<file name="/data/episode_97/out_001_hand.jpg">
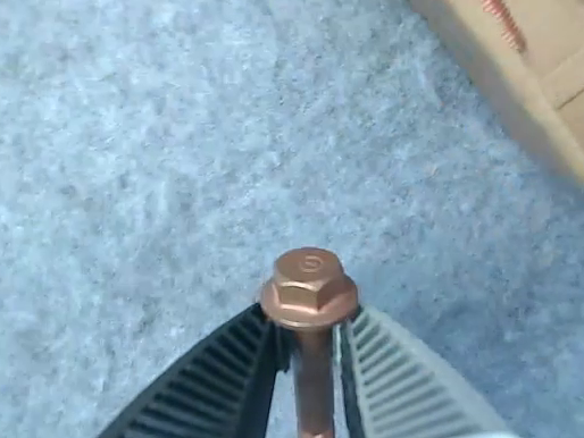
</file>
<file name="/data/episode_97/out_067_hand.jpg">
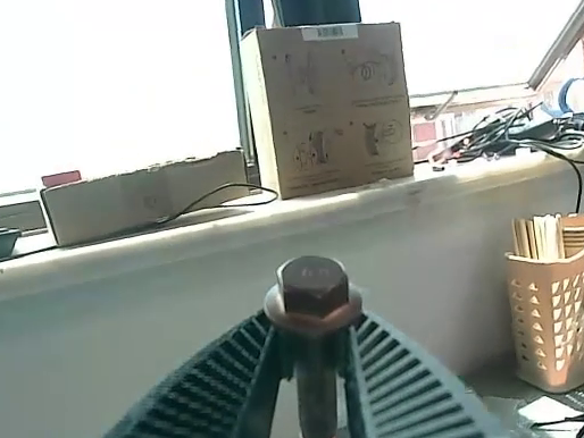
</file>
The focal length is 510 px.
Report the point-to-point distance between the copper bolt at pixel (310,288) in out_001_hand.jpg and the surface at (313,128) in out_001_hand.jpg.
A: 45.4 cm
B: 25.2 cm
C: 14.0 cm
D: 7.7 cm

D

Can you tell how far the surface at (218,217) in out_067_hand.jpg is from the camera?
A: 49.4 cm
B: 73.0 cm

A

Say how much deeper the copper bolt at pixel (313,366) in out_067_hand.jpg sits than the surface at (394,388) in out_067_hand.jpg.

2.5 cm.

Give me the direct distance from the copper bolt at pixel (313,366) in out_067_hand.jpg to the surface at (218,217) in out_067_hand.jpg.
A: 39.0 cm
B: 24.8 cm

A

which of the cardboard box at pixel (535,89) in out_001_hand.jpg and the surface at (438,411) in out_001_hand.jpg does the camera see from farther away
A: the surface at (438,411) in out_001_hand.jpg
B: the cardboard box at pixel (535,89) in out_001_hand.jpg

B

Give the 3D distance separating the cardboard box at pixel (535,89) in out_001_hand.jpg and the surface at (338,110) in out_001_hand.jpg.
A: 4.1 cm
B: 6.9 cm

B

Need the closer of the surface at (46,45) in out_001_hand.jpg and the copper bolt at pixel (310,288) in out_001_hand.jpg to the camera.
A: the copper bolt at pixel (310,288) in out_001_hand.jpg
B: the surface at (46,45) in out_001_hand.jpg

A

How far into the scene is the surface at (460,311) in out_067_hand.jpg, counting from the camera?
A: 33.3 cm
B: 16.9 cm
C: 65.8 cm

C

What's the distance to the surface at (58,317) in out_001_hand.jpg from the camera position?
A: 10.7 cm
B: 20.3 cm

B

